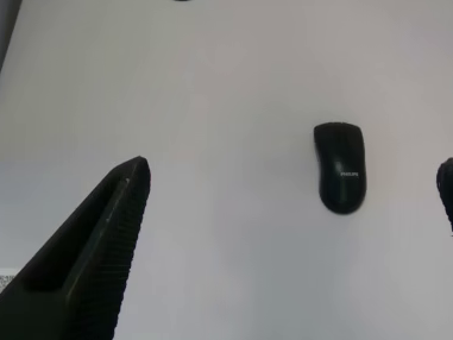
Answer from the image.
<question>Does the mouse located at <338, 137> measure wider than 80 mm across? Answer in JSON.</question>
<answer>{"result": false}</answer>
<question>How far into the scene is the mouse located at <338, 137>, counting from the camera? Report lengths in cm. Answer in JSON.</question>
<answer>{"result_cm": 44.7}</answer>
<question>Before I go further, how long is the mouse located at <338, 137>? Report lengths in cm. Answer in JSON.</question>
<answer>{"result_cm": 10.7}</answer>
